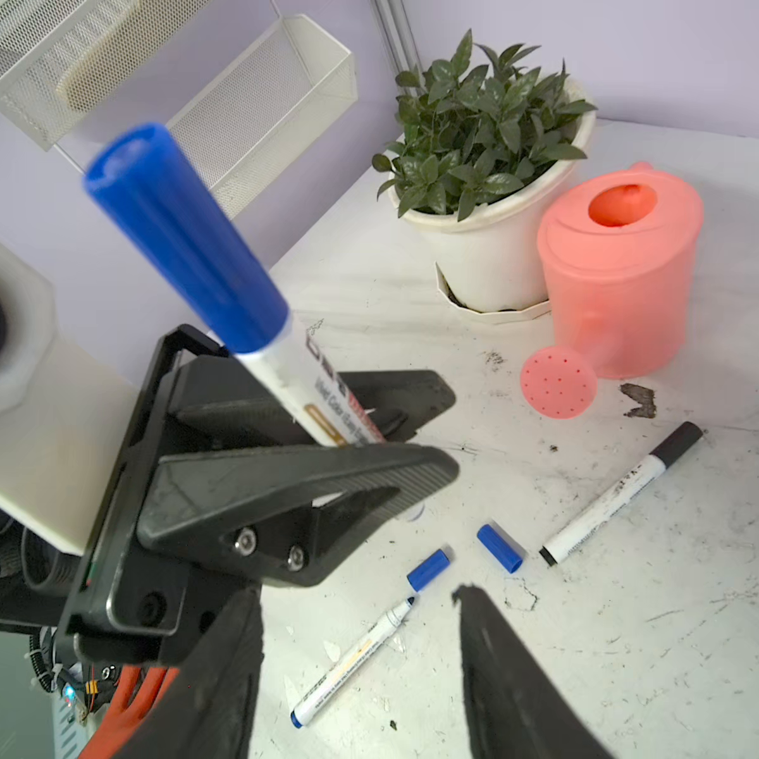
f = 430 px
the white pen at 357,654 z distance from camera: 33 centimeters.
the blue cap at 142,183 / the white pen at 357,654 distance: 37 centimeters.
